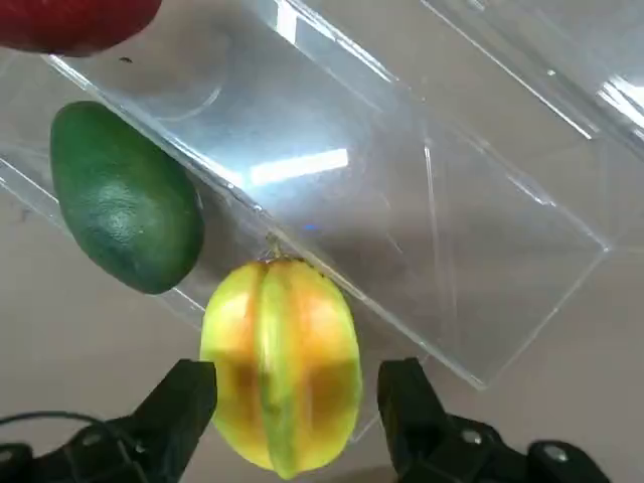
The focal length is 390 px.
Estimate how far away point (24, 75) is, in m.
0.237
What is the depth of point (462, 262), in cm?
24.6
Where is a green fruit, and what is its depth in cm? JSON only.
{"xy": [128, 196], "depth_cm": 16.2}
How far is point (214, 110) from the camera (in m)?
0.237
